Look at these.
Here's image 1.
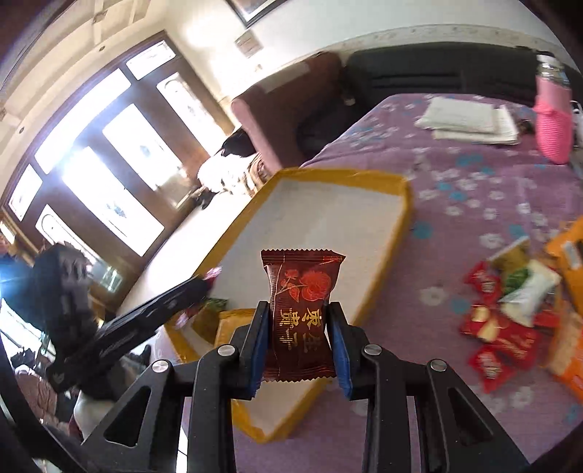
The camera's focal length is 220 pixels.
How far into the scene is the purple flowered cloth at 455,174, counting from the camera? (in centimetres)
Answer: It's 25.2 cm away.
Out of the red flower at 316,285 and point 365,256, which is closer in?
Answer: Closer: the red flower at 316,285
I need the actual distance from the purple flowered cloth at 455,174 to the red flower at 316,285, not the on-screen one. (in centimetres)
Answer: Close to 28.7 cm.
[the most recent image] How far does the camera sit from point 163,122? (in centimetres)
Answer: Maybe 221.7 cm.
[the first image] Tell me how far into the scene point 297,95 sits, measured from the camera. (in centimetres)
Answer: Somewhere near 119.9 cm.
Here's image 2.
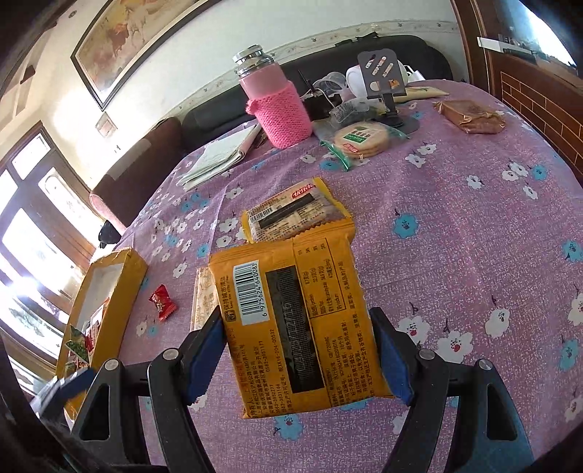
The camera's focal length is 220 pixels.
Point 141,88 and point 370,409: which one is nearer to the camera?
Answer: Point 370,409, it seems.
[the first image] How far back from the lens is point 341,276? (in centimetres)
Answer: 24.9 cm.
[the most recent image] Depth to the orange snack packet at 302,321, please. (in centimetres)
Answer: Around 9.5 cm.
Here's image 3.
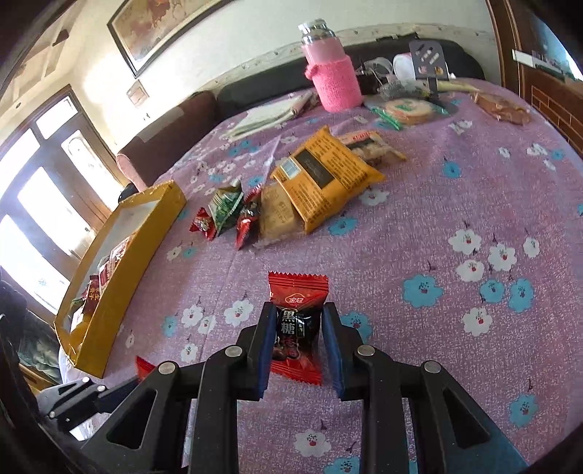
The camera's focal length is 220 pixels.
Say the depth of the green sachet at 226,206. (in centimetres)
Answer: The depth is 21.8 cm.
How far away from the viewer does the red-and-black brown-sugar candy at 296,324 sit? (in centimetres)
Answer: 11.1 cm from the camera.
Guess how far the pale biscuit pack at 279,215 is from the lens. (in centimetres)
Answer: 20.7 cm or so.
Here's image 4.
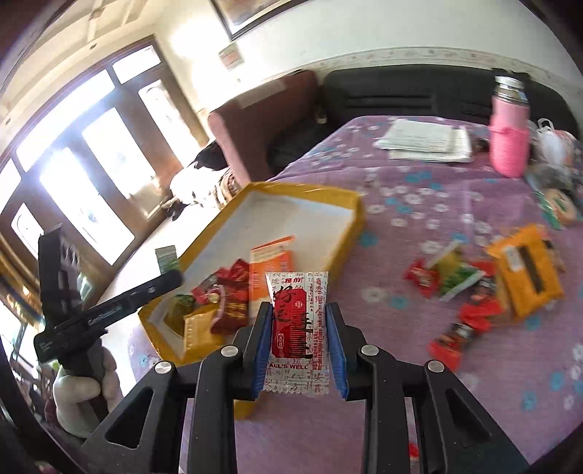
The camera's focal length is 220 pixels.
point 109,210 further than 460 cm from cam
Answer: No.
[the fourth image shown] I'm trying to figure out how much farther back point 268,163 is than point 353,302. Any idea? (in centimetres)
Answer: Looks like 121.3 cm.
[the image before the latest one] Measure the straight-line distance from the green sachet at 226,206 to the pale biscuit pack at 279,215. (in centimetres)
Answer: Somewhere around 5.7 cm.
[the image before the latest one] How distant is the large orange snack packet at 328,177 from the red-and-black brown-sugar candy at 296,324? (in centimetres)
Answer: Around 12.4 cm.
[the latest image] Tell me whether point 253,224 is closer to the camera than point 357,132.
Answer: Yes.
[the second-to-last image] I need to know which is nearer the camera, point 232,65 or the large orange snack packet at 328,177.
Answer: Looks like the large orange snack packet at 328,177.
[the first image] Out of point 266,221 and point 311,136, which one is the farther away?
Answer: point 311,136
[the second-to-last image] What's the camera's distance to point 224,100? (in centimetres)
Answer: About 136.9 cm.
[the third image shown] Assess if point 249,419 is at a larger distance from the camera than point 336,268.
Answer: No.
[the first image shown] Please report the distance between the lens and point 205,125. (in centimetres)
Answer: Somewhere near 266.6 cm.
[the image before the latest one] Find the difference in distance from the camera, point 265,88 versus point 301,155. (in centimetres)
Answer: Roughly 103.1 cm.
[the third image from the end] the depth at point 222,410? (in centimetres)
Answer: Depth: 13.9 cm.
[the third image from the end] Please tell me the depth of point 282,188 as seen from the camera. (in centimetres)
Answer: 26.8 cm, roughly.
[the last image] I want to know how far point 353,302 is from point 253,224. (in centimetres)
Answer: Somewhere around 22.8 cm.
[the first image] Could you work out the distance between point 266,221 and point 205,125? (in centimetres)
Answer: Roughly 316.8 cm in a straight line.
